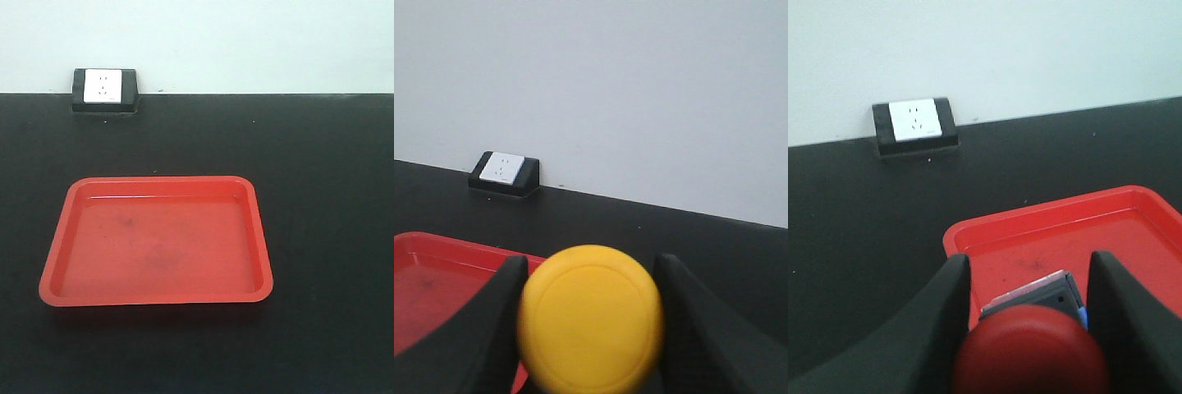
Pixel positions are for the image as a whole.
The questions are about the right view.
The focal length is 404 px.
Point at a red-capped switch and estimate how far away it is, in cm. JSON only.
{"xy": [1031, 354], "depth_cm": 7.9}
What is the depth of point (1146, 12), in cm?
89.8
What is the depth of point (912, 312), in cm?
8.4
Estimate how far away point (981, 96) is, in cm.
86.7
